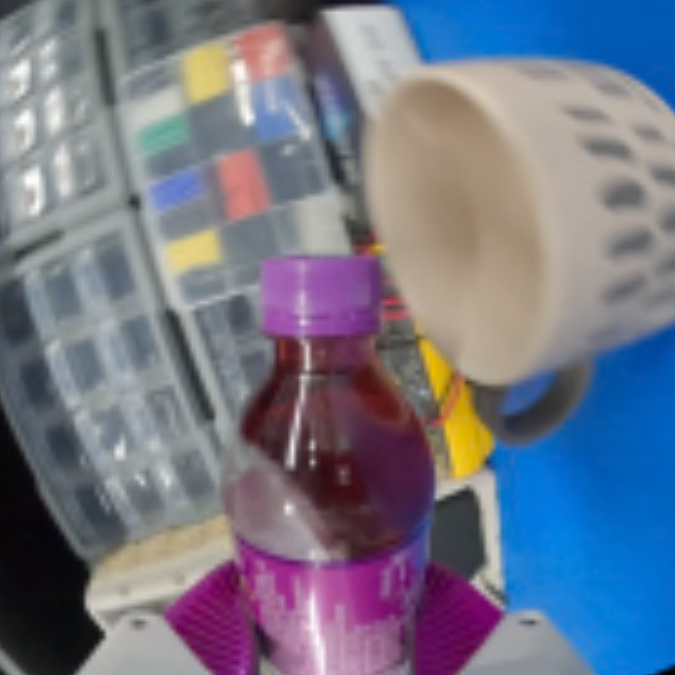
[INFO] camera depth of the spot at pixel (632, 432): 7 inches.
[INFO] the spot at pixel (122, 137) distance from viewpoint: 12 inches.
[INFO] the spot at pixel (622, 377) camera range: 7 inches.
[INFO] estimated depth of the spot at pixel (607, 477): 8 inches.
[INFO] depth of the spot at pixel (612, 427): 7 inches.
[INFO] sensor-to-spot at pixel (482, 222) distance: 6 inches.
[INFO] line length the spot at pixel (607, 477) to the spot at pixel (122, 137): 16 inches.
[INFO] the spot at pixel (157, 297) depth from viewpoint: 13 inches.
